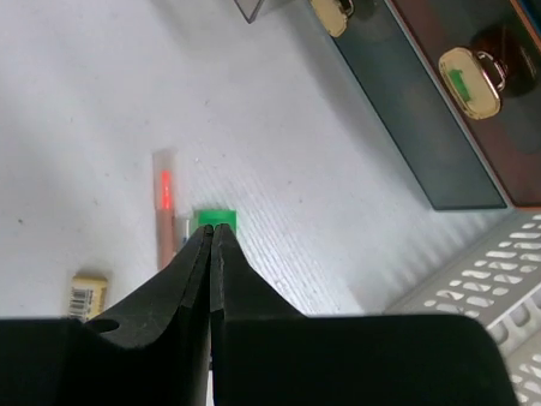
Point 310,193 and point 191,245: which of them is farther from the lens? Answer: point 310,193
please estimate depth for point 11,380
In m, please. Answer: 0.031 m
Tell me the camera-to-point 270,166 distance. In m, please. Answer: 0.339 m
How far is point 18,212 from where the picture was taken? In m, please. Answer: 0.296 m
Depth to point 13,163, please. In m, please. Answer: 0.296 m
